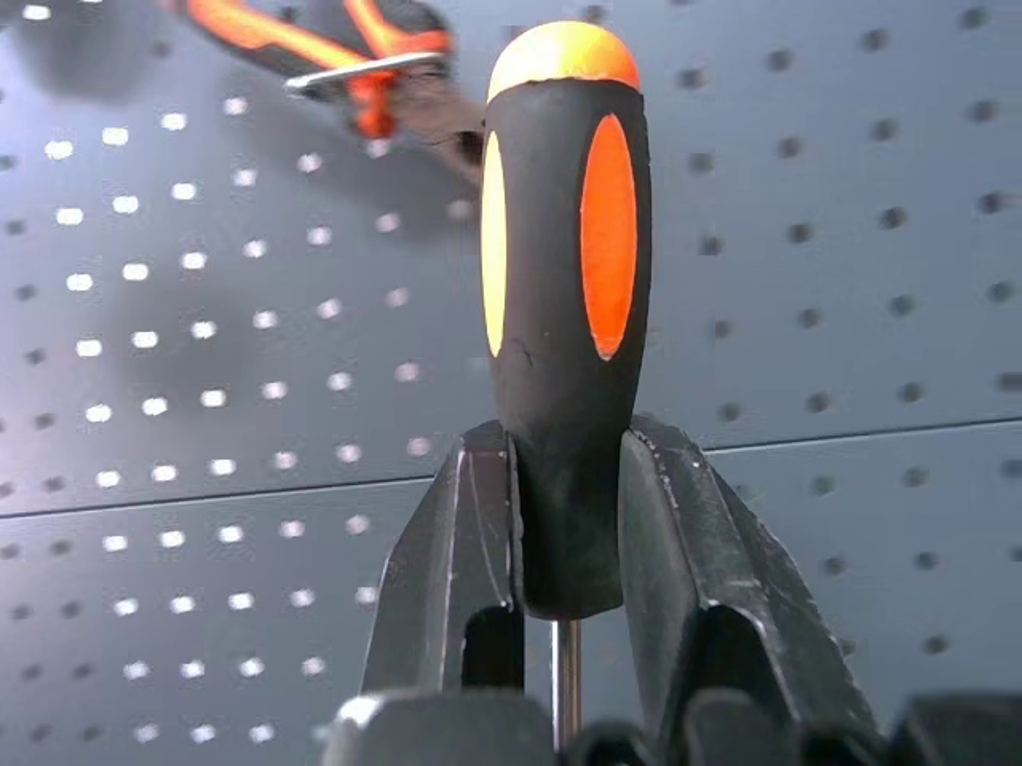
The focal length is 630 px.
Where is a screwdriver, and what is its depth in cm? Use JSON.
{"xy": [564, 305], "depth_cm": 8.3}
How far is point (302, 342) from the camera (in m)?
0.203
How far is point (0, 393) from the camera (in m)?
0.217
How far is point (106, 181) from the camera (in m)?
0.203
